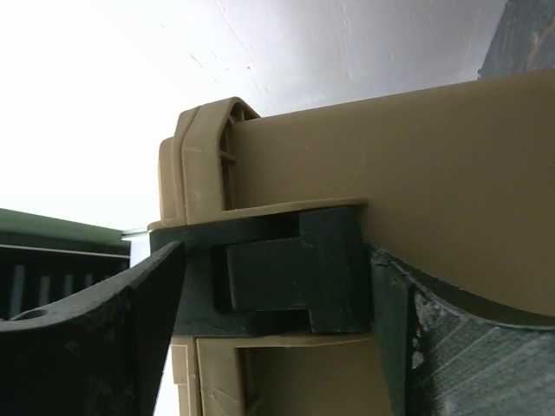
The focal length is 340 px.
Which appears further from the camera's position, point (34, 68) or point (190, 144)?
point (34, 68)

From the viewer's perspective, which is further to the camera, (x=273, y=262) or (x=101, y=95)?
(x=101, y=95)

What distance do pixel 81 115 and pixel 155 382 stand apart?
382 mm

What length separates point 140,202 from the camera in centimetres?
79.8

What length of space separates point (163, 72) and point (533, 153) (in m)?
0.306

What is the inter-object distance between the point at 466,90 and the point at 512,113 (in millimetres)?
22

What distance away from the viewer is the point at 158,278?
0.378 ft

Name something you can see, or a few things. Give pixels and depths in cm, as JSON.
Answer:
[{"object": "black latch", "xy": [295, 273], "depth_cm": 13.5}]

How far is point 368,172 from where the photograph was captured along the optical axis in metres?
0.155

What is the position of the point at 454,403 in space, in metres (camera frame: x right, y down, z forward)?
(0.040, 0.044, 0.076)

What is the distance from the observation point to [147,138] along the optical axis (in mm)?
472

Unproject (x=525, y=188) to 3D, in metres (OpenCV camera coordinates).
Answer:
(0.104, -0.009, 0.140)

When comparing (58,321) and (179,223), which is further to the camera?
(179,223)

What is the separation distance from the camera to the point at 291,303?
135 mm

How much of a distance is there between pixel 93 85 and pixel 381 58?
28.7 centimetres

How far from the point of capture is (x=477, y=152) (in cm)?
14.5

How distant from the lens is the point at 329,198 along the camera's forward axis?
158mm

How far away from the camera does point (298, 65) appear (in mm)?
326
